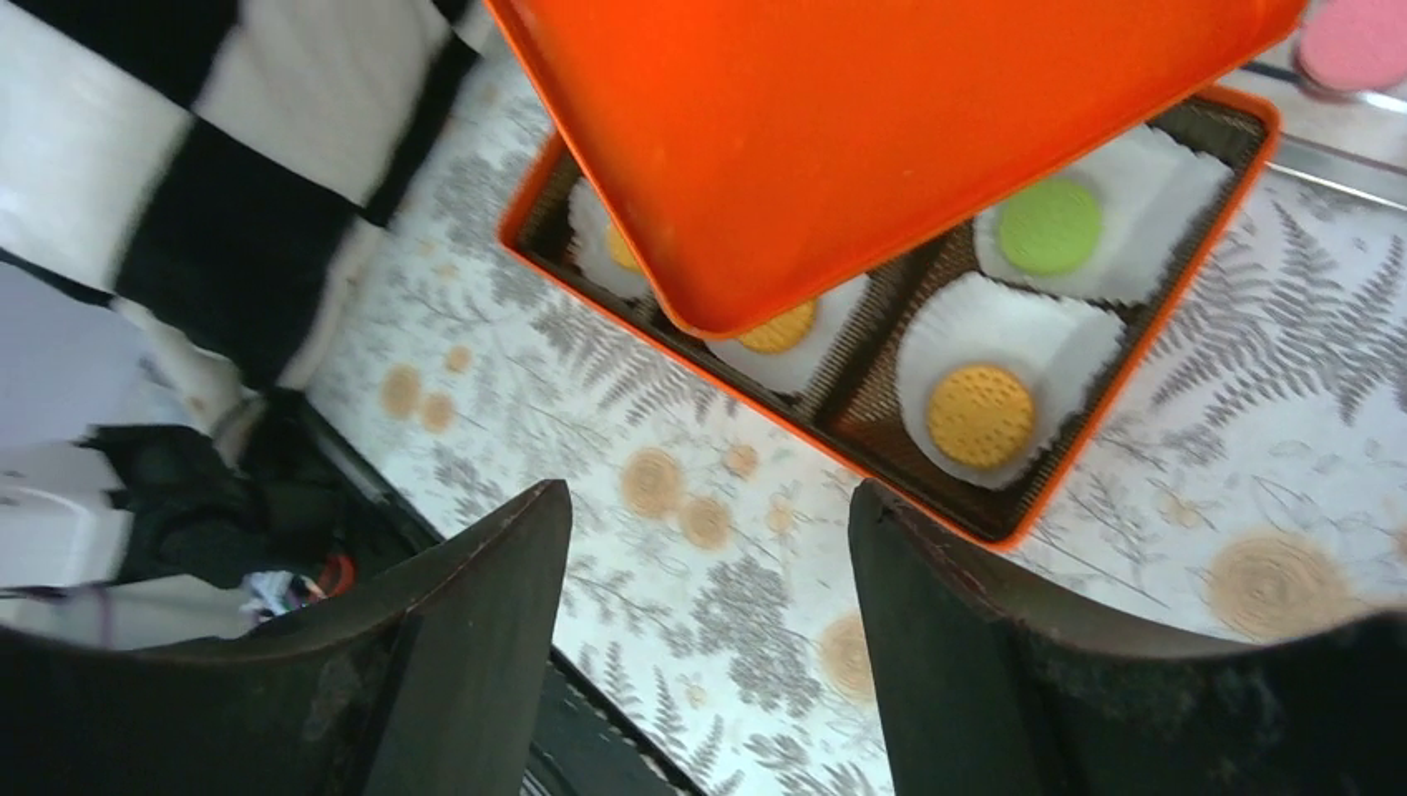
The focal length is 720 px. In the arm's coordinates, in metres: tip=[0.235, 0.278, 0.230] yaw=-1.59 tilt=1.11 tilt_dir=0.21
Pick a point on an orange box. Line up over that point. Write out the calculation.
Orange box: pixel (1223, 123)
Going straight down, the gripper lands at: (906, 520)
Gap right in the image: about 0.140 m
Gap up in the image: about 0.151 m
Image right, in the arm's axes = (cos(yaw), sin(yaw)) = (cos(-1.59), sin(-1.59)) = (-0.019, -1.000)
Image up, in the arm's axes = (-sin(yaw), cos(yaw)) = (1.000, -0.019)
Move = gap right * image right + gap up * image up = 0.140 * (-0.019, -1.000) + 0.151 * (1.000, -0.019) = (0.148, -0.143) m
Goal = tip + move = (0.235, 0.278) + (0.148, -0.143) = (0.383, 0.135) m
Distance to move = sqrt(0.148^2 + (-0.143)^2) = 0.206 m
Lined up to begin with (within 0.02 m)? 0.206 >= 0.02, so no
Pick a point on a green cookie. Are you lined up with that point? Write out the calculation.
Green cookie: pixel (1052, 219)
Going straight down, the gripper lands at: (906, 520)
Gap right in the image: about 0.077 m
Gap up in the image: about 0.135 m
Image right, in the arm's axes = (cos(yaw), sin(yaw)) = (cos(-1.59), sin(-1.59)) = (-0.019, -1.000)
Image up, in the arm's axes = (-sin(yaw), cos(yaw)) = (1.000, -0.019)
Move = gap right * image right + gap up * image up = 0.077 * (-0.019, -1.000) + 0.135 * (1.000, -0.019) = (0.134, -0.080) m
Goal = tip + move = (0.235, 0.278) + (0.134, -0.080) = (0.369, 0.198) m
Distance to move = sqrt(0.134^2 + (-0.080)^2) = 0.156 m
Lined up (within 0.02 m)? 0.156 >= 0.02, so no
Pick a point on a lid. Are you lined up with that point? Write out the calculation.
Lid: pixel (793, 131)
Going straight down, the gripper lands at: (906, 520)
Gap right in the image: about 0.011 m (measured in the arm's xy plane; from this camera angle, the point appears left of the landing spot)
Gap up in the image: about 0.097 m
Image right, in the arm's axes = (cos(yaw), sin(yaw)) = (cos(-1.59), sin(-1.59)) = (-0.019, -1.000)
Image up, in the arm's axes = (-sin(yaw), cos(yaw)) = (1.000, -0.019)
Move = gap right * image right + gap up * image up = 0.011 * (-0.019, -1.000) + 0.097 * (1.000, -0.019) = (0.097, -0.013) m
Goal = tip + move = (0.235, 0.278) + (0.097, -0.013) = (0.332, 0.265) m
Distance to move = sqrt(0.097^2 + (-0.013)^2) = 0.098 m
Lined up (within 0.02 m)? 0.098 >= 0.02, so no
